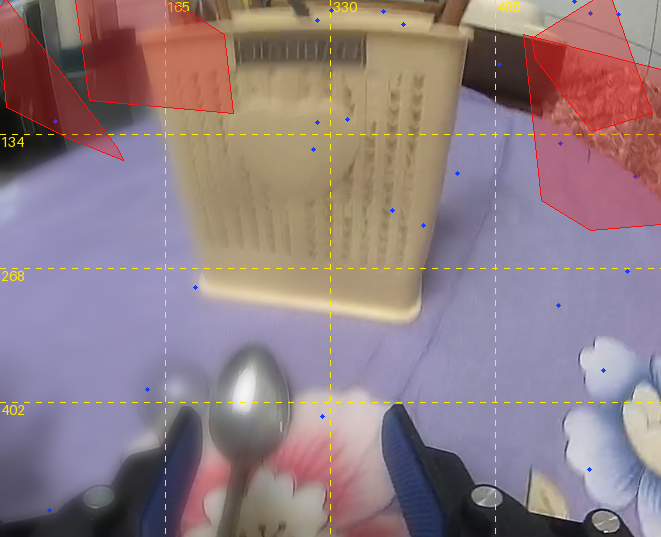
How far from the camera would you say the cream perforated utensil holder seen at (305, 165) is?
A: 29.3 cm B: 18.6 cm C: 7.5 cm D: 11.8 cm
B: 18.6 cm
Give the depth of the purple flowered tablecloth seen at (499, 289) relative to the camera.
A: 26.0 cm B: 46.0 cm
A: 26.0 cm
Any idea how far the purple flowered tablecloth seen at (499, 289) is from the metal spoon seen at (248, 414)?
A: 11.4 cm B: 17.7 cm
B: 17.7 cm
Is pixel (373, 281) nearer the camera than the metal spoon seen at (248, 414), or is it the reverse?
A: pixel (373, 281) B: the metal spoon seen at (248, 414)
B: the metal spoon seen at (248, 414)
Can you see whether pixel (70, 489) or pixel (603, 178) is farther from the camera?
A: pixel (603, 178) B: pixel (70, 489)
A: pixel (603, 178)
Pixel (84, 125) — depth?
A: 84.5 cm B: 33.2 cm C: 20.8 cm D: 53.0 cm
A: 84.5 cm
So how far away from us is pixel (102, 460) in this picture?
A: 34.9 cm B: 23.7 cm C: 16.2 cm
C: 16.2 cm
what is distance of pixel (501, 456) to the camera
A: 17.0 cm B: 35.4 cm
A: 17.0 cm
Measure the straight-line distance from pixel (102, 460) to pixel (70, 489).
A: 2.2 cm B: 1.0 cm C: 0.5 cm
A: 2.2 cm
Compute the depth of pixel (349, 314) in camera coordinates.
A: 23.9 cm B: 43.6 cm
A: 23.9 cm
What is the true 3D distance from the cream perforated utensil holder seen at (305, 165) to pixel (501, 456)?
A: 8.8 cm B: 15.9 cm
B: 15.9 cm
